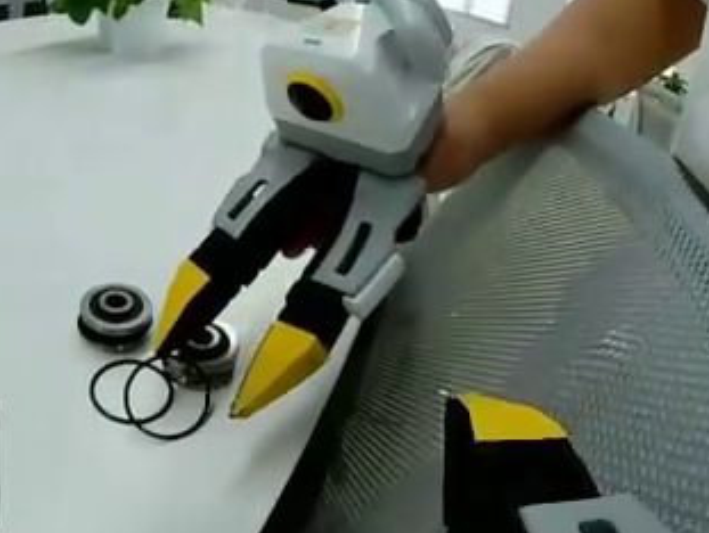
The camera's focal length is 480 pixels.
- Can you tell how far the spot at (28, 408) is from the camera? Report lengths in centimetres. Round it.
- 19 centimetres from the camera.
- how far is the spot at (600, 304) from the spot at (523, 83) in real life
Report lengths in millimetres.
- They're about 176 millimetres apart.
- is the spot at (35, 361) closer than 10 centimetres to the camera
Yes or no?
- No
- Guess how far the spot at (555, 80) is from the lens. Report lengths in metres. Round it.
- Maybe 0.30 metres.
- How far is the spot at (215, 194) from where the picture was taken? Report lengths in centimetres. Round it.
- 43 centimetres.
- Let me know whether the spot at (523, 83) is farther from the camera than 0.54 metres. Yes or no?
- No
